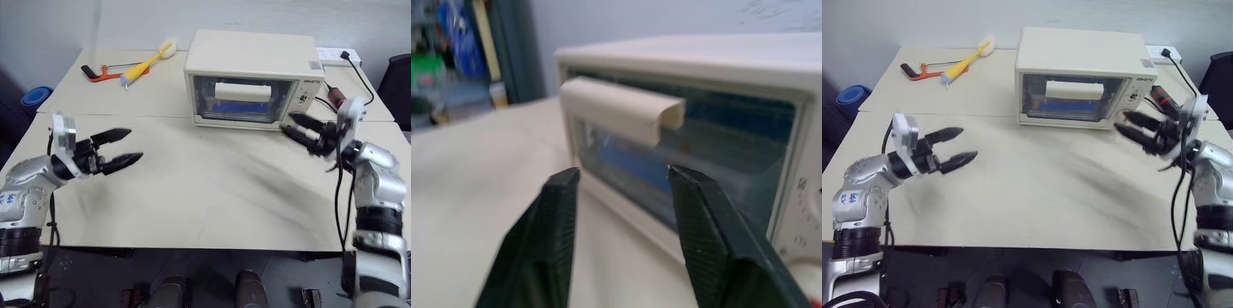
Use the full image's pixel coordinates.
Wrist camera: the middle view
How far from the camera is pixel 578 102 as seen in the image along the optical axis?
0.230 metres

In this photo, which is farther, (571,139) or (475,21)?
(475,21)

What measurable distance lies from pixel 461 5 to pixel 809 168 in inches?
42.08

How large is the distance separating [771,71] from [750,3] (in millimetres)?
401

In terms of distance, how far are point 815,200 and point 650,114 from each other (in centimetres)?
10.0

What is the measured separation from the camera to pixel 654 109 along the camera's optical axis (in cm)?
16.6

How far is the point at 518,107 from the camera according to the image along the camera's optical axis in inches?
33.96

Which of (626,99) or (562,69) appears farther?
(562,69)

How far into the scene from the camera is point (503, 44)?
868 millimetres

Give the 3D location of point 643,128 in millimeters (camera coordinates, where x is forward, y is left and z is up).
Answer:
(174, -18, 17)

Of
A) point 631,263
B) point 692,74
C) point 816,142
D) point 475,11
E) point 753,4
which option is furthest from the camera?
point 475,11

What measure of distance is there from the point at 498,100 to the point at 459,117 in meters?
0.152

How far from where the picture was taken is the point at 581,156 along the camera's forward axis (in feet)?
1.080

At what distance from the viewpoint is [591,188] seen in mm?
319

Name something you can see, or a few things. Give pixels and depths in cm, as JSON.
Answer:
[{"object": "handle", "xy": [623, 109], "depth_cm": 18.5}]

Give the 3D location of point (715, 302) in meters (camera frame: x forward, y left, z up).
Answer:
(0.064, -0.024, -0.036)

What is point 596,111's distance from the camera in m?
0.210

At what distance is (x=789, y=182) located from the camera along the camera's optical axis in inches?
5.67
